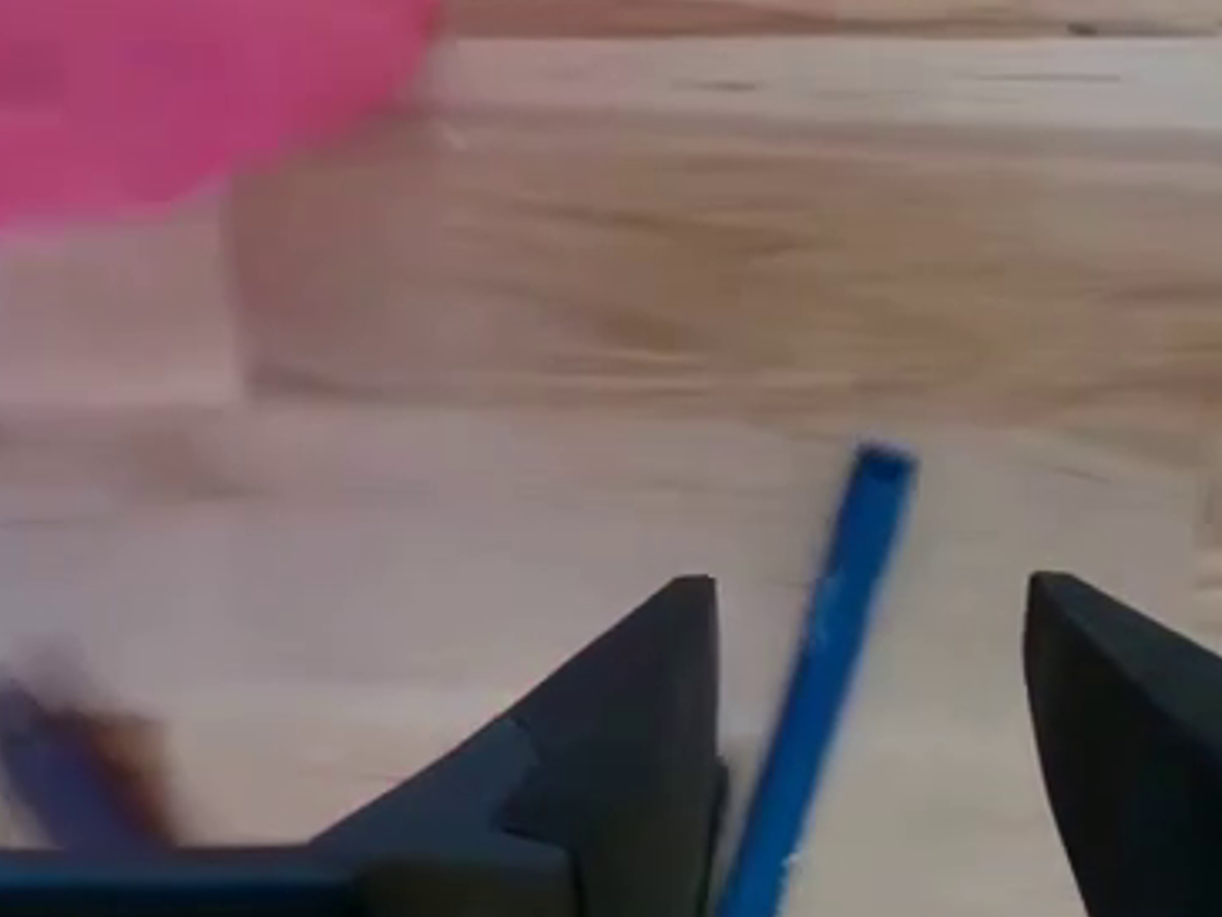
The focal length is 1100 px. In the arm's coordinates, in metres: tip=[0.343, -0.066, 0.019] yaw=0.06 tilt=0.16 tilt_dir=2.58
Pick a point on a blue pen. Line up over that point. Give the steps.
Blue pen: pixel (814, 663)
Going straight down, the gripper lands at: (893, 526)
Error right in the image ≈ -0.010 m
Error up in the image ≈ -0.018 m
Image right, in the arm's axes = (cos(yaw), sin(yaw)) = (cos(0.06), sin(0.06)) = (0.998, 0.060)
Image up, in the arm's axes = (-sin(yaw), cos(yaw)) = (-0.060, 0.998)
Move = error right × image right + error up × image up = -0.010 × (0.998, 0.060) + (-0.018) × (-0.060, 0.998) = (-0.009, -0.019) m
New position = tip + move = (0.343, -0.066) + (-0.009, -0.019) = (0.334, -0.085) m
Distance to move = √((-0.009)² + (-0.019)²) = 0.021 m
Lined up before the move (within 0.02 m)? 0.021 ≥ 0.02, so no
